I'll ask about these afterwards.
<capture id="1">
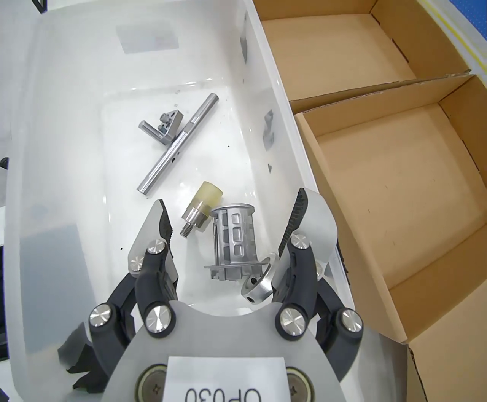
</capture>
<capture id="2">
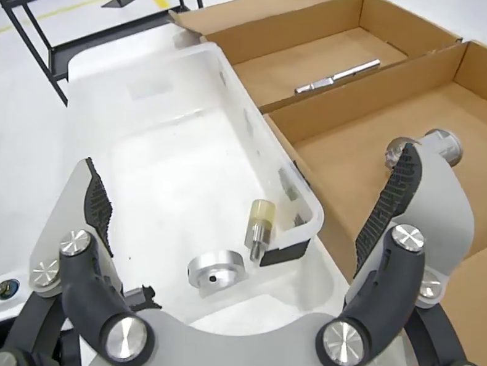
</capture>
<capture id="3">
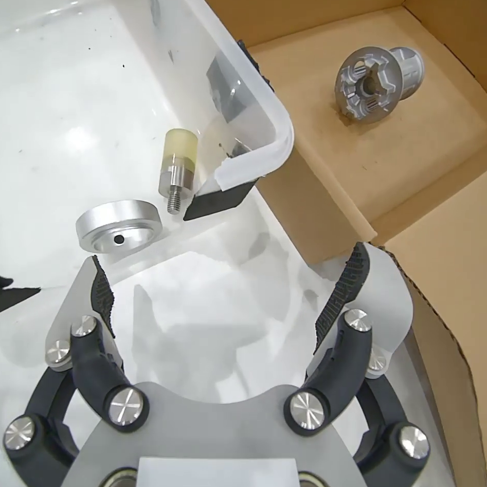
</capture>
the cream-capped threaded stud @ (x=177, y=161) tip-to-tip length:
6.3 centimetres.
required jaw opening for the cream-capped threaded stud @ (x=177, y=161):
2.4 centimetres.
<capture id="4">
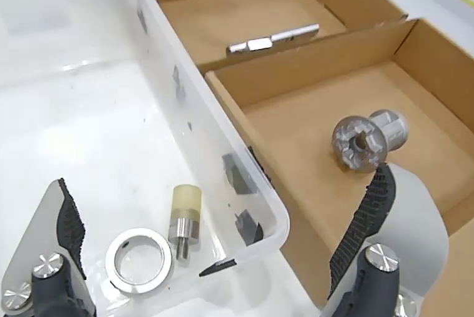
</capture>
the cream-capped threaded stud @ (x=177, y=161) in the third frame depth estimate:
17.4 centimetres.
